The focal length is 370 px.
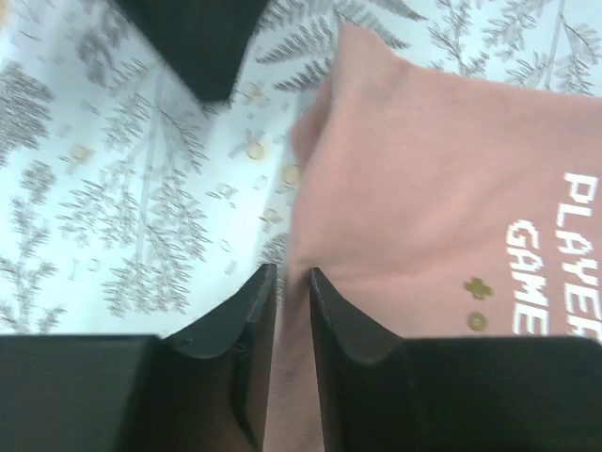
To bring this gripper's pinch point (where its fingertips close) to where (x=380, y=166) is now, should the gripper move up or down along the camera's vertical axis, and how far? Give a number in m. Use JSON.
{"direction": "up", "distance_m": 0.045}

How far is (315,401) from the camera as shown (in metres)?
0.166

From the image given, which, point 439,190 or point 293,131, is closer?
point 439,190

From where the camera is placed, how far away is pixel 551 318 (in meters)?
0.144

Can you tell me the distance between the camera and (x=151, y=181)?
0.200 m

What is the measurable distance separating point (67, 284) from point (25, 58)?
0.415 feet

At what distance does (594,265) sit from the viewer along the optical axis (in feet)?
0.501

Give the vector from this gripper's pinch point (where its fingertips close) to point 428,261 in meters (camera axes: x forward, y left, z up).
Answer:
(0.007, -0.059, 0.004)

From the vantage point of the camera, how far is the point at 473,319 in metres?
0.145

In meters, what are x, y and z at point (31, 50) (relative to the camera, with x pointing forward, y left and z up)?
(0.201, 0.145, 0.099)

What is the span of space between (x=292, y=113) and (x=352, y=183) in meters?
0.070

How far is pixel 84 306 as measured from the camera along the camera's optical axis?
198mm

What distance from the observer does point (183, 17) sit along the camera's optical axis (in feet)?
0.349

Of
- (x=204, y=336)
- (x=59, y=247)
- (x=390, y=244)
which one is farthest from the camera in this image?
(x=59, y=247)

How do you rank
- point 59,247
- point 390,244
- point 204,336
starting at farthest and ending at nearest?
point 59,247, point 390,244, point 204,336

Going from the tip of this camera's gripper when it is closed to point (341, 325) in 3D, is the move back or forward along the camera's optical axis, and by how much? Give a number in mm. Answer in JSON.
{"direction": "back", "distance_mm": 63}

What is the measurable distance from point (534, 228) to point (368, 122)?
8.8 centimetres

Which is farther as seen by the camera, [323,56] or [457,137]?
[323,56]

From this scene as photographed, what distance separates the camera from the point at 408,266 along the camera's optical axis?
0.156 meters

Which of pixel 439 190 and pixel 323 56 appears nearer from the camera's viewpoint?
pixel 439 190

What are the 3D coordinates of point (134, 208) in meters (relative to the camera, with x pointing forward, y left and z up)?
(0.199, 0.086, 0.011)

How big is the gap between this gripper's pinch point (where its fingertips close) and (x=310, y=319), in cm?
2.2

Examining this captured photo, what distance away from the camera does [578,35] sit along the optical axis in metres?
0.200

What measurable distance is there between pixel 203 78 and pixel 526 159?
14.3 cm

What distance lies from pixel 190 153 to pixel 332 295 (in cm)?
12.8

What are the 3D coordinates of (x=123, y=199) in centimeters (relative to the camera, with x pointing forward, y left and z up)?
(19.9, 9.2, 1.6)

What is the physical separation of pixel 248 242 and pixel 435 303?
3.87 inches
